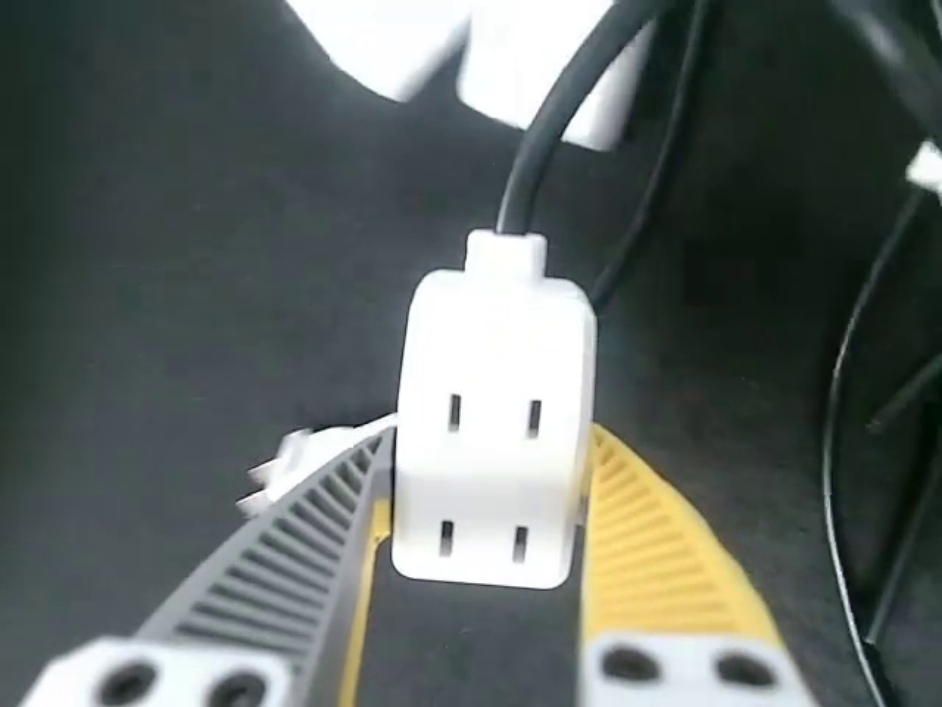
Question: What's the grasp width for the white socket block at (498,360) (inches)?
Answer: The white socket block at (498,360): about 1.2 inches.

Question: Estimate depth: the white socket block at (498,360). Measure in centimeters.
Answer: About 10.8 centimeters from the camera.

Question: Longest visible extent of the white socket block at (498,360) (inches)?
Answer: Probably 2.3 inches.

